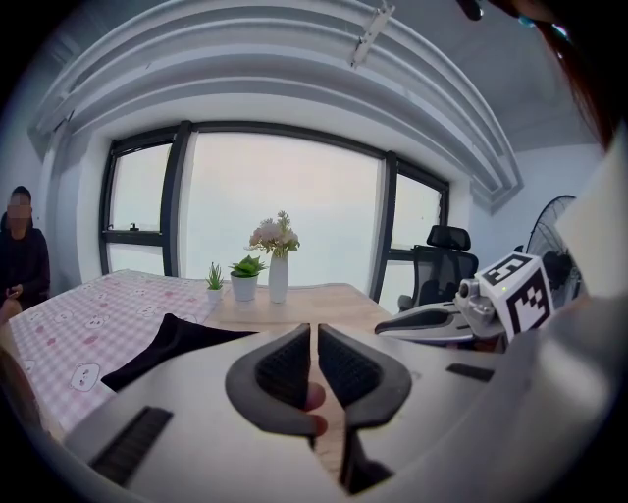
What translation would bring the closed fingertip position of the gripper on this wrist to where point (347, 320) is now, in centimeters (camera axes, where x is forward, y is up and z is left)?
(34.8, -17.5, -10.5)

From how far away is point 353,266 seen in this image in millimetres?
1258

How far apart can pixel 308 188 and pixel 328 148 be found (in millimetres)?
384

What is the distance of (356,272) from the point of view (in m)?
1.274

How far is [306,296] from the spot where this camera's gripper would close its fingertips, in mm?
534

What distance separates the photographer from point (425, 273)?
975 mm

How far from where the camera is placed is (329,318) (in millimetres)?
464

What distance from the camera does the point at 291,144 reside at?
99.0 centimetres

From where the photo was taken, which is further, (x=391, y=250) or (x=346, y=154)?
(x=391, y=250)

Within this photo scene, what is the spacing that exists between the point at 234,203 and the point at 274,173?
36.9 centimetres

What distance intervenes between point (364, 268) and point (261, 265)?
0.985m

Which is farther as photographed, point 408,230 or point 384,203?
point 408,230

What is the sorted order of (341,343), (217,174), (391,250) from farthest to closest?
(391,250)
(217,174)
(341,343)

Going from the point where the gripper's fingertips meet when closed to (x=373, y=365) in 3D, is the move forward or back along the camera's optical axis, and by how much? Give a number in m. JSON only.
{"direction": "back", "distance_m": 0.058}

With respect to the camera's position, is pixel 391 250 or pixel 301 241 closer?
pixel 301 241

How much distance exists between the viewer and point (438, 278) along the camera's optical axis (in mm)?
921

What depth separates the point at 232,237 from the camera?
100.4 cm

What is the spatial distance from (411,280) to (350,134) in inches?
59.39

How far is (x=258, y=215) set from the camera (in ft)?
3.362

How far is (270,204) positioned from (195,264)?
744 millimetres

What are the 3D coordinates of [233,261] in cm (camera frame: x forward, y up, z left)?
(103.1, -7.5, 60.3)

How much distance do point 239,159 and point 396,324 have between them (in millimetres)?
1266

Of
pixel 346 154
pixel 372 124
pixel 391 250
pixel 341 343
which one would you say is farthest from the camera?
pixel 391 250

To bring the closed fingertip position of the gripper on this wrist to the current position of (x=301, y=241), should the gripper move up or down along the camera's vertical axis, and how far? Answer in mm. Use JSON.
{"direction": "up", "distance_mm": 135}

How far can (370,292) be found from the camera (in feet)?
4.193

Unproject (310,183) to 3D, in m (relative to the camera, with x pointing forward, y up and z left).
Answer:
(1.073, 0.525, 0.023)

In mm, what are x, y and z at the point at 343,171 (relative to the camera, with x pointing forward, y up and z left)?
(1116, 660, -249)
